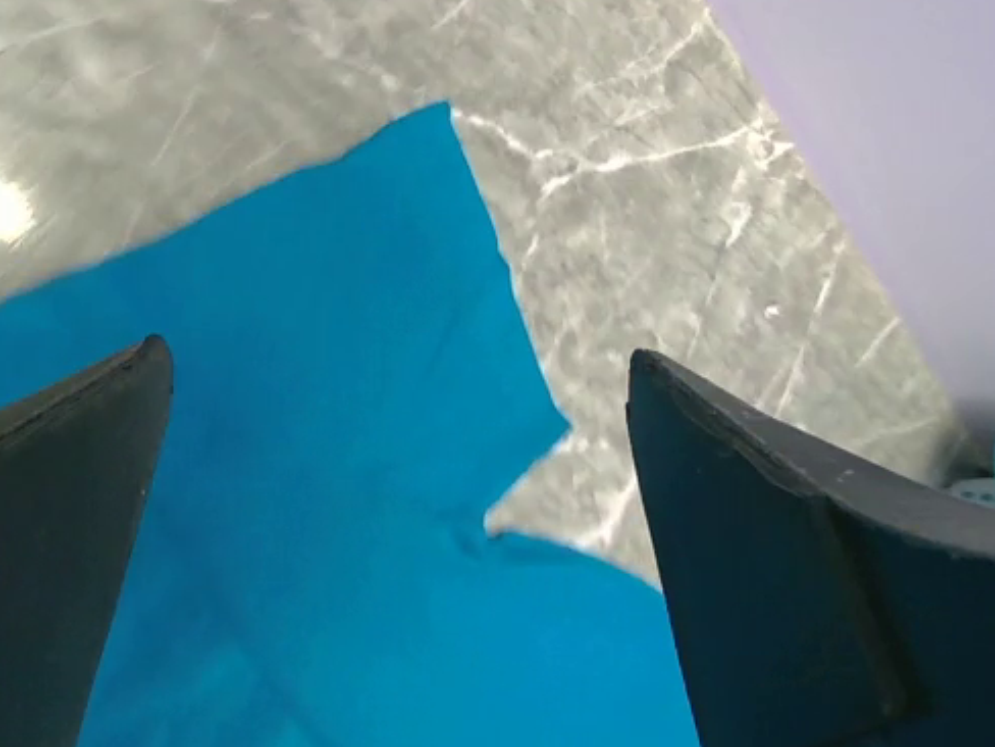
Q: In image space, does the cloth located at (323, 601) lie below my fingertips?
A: Yes.
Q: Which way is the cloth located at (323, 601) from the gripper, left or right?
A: Pretty sure it's left.
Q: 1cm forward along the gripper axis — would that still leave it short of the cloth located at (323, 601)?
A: yes
